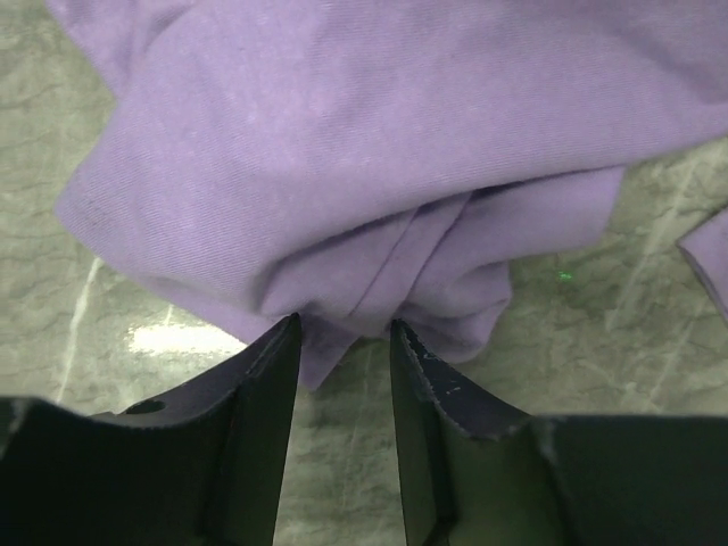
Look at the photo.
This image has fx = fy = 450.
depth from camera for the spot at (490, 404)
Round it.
Approx. 8 centimeters.
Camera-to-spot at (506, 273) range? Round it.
Approx. 13 centimeters.
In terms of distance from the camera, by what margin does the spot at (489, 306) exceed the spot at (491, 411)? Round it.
Approx. 6 centimeters.
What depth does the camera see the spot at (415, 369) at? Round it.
Approx. 10 centimeters.
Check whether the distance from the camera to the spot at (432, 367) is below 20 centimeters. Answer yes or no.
Yes.
